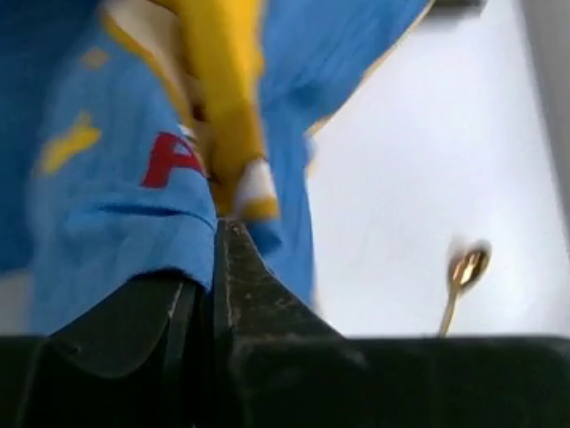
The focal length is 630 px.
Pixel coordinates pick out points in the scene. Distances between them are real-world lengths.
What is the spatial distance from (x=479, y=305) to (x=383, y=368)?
66.4cm

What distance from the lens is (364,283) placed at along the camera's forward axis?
1.794 ft

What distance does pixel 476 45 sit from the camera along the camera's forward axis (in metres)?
0.667

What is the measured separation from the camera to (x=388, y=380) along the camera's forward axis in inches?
1.34

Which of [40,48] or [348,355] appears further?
[40,48]

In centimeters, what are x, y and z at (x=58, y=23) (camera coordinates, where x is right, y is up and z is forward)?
(-12.7, 10.7, 33.5)

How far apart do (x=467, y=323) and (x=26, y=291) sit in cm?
44.8

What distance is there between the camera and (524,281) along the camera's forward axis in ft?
2.383

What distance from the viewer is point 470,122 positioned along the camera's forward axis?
2.158 feet

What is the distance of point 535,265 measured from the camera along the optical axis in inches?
29.26

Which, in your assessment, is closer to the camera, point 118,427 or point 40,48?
point 118,427

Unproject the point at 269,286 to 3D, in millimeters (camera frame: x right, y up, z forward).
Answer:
(-3, -11, 100)

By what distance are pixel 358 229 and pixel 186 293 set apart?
447 mm

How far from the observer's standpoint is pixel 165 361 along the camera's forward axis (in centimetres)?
7.4

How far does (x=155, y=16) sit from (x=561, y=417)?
0.188 meters

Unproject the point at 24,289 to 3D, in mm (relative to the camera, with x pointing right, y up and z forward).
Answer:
(-149, -43, 351)

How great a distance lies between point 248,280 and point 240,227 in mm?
34

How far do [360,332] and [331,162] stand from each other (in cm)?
14.6

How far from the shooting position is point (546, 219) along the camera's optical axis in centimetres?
76.3

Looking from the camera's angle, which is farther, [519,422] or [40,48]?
[40,48]

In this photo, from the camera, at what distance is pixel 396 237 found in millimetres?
576
